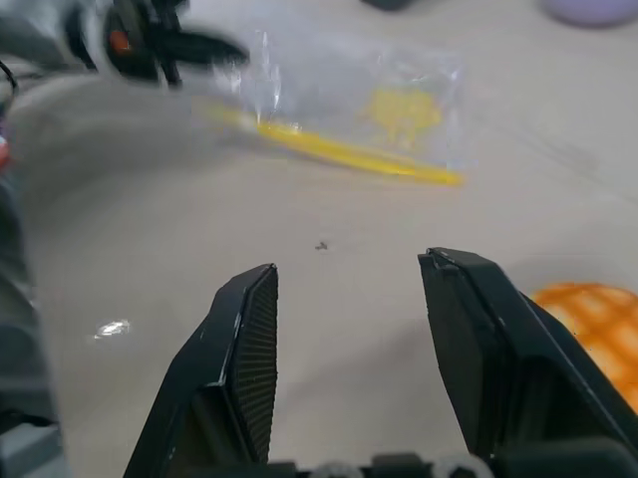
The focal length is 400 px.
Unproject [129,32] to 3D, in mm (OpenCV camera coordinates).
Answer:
(-146, -164, 311)

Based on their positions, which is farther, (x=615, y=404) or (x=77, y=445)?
(x=77, y=445)

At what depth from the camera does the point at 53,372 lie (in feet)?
0.731

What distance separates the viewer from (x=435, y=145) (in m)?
0.344

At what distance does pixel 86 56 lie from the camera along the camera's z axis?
32.3 centimetres

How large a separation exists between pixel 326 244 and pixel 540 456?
0.742 ft

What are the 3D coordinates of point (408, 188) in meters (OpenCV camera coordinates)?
(0.076, -0.038, 0.311)

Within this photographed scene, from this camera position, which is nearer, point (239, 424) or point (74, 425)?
point (239, 424)

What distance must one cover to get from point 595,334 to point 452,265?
16.9 centimetres

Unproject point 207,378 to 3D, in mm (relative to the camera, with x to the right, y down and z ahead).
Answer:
(-16, 22, 60)

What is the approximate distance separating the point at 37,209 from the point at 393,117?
324 mm

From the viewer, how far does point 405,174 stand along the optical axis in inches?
12.68

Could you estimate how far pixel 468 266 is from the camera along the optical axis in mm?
75

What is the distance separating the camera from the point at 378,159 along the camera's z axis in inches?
13.18

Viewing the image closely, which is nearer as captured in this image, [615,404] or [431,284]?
[615,404]

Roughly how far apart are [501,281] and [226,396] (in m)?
0.051

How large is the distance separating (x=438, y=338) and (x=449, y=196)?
0.236 meters

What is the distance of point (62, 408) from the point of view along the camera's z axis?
20.9 cm

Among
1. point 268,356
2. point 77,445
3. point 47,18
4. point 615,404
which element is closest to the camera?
point 615,404

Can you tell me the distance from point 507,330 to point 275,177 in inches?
10.94

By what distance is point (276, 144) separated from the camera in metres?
0.352

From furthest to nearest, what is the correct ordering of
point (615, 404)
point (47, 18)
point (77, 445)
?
point (47, 18) > point (77, 445) > point (615, 404)

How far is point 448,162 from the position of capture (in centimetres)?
32.8
